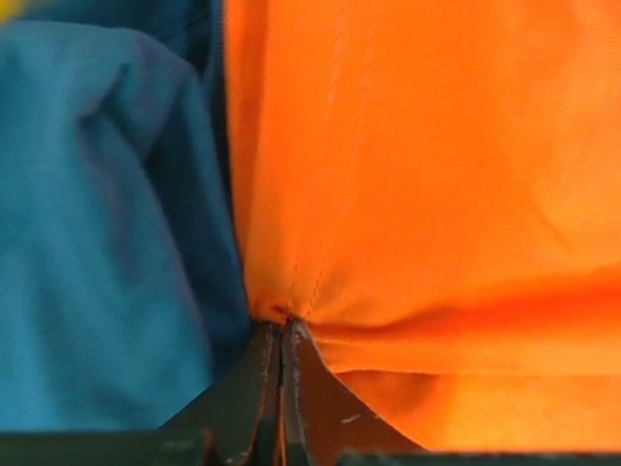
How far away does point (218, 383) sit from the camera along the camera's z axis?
98 mm

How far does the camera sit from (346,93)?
0.421 feet

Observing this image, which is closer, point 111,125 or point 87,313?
point 111,125

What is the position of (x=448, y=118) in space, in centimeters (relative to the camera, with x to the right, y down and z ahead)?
(3.1, -2.6, 13.3)

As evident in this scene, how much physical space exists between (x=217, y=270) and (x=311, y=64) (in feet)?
0.162

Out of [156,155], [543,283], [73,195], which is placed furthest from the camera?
[543,283]

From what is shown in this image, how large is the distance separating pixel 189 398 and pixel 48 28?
0.081m

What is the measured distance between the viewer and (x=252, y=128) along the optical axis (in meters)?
0.127

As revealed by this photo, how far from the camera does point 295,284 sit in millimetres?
131

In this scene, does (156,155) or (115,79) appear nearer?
(115,79)

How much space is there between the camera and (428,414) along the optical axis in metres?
0.156

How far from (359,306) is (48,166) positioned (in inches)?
2.95

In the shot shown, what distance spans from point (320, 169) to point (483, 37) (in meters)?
0.046

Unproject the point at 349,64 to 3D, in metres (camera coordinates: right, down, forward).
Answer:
(0.008, -0.037, 0.127)

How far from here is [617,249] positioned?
0.450 ft

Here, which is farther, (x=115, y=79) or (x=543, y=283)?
(x=543, y=283)

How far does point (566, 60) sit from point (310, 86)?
5.6 cm

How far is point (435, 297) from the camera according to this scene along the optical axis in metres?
0.138

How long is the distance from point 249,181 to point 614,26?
0.281 ft

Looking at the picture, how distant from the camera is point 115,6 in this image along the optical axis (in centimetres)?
12.9

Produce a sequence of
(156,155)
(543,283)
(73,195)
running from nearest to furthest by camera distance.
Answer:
(73,195) < (156,155) < (543,283)

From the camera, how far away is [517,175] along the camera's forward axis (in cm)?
13.5

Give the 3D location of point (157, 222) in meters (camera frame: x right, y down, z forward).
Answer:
(-0.030, -0.002, 0.109)
